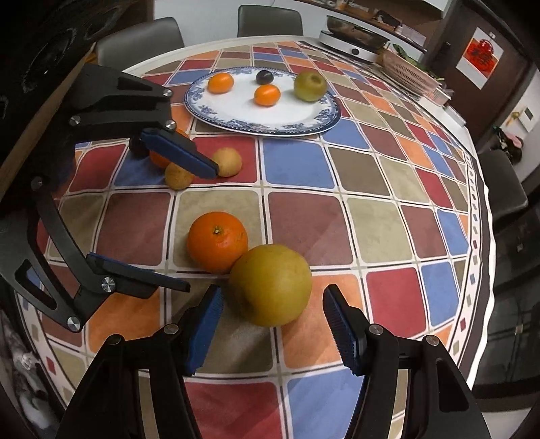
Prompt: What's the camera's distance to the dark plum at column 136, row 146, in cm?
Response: The camera sees the dark plum at column 136, row 146 at a depth of 16.0 centimetres.

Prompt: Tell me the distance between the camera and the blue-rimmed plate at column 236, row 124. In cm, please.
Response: The range from the camera to the blue-rimmed plate at column 236, row 124 is 19.6 centimetres.

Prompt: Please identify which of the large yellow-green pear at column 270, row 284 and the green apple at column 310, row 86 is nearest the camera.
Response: Between the green apple at column 310, row 86 and the large yellow-green pear at column 270, row 284, the nearer to the camera turns out to be the large yellow-green pear.

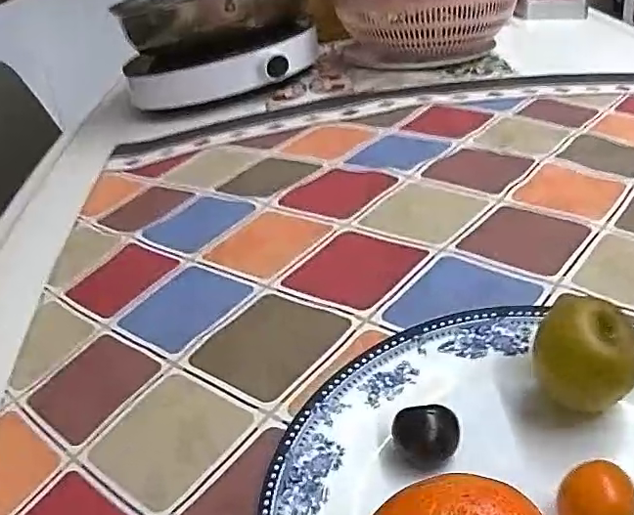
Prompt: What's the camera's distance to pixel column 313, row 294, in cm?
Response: The camera sees pixel column 313, row 294 at a depth of 34.9 centimetres.

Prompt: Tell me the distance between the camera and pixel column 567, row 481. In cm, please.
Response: The range from the camera to pixel column 567, row 481 is 18.4 centimetres.

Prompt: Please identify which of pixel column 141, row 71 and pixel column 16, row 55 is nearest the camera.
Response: Between pixel column 16, row 55 and pixel column 141, row 71, the nearer to the camera turns out to be pixel column 141, row 71.

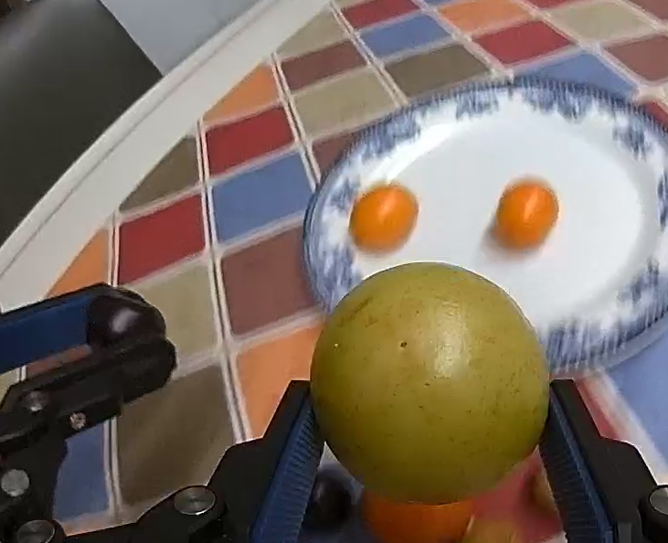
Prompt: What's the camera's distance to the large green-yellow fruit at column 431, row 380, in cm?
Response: The camera sees the large green-yellow fruit at column 431, row 380 at a depth of 9.6 centimetres.

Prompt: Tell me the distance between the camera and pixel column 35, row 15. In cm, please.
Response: The range from the camera to pixel column 35, row 15 is 73.5 centimetres.

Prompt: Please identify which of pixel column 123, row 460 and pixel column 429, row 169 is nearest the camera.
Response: Between pixel column 429, row 169 and pixel column 123, row 460, the nearer to the camera turns out to be pixel column 123, row 460.

